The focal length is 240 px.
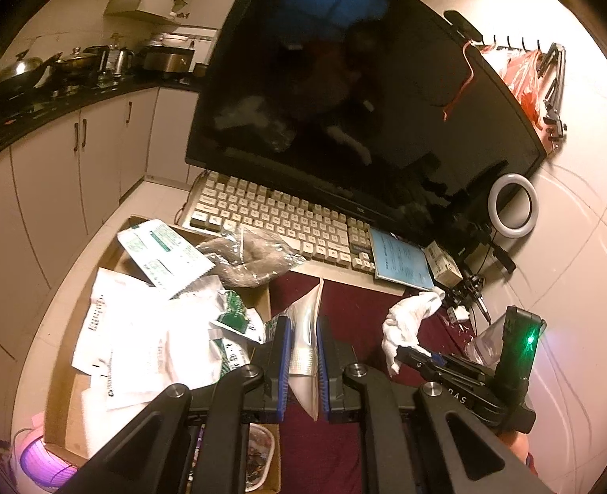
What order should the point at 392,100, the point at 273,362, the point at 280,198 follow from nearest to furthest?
the point at 273,362, the point at 392,100, the point at 280,198

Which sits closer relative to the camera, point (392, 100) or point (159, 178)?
point (392, 100)

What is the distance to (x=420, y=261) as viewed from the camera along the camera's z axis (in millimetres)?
525

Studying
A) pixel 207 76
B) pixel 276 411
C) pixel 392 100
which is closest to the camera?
pixel 276 411

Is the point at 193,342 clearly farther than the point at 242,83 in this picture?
No

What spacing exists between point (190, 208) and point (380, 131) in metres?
0.348

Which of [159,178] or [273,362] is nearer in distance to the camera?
[273,362]

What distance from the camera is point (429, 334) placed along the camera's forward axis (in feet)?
1.333

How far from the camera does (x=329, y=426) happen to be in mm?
216

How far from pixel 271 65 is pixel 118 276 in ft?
1.157

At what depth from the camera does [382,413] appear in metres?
0.052

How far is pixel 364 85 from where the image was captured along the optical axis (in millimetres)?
317

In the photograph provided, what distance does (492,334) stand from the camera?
374mm

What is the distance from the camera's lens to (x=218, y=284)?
0.257m

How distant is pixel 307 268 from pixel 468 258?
0.476 m

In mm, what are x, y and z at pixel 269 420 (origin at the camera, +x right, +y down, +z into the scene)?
(-11, 54, 61)

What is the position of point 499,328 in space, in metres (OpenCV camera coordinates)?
(0.413, 0.164, 0.362)

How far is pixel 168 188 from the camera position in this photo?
1549 millimetres

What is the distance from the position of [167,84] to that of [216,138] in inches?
52.49

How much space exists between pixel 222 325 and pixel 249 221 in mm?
199

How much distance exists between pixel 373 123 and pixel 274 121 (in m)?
0.167

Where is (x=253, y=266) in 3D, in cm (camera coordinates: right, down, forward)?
(-6.0, 2.4, 28.6)

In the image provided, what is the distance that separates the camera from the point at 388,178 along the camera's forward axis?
44.5cm
